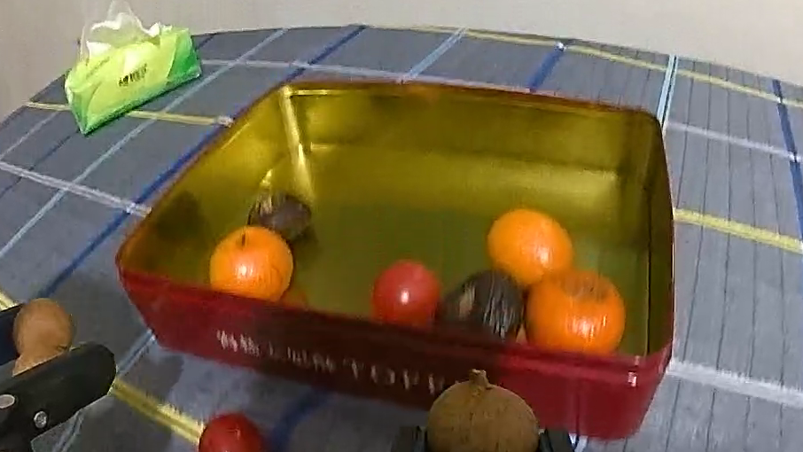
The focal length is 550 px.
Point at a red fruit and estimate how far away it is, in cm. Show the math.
Pixel: (406, 292)
Endpoints: (374, 286), (438, 298)
Apparent size = sqrt((438 - 374)^2 + (298 - 286)^2) = 65 px
Real size: about 2.7 cm
Depth = focal length * real size / apparent size = 550 * 2.7 / 65 = 22.8 cm
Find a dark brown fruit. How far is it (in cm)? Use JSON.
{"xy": [480, 428], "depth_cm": 11.1}
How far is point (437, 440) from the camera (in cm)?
11.4
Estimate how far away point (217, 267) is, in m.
0.230
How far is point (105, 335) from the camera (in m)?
0.239
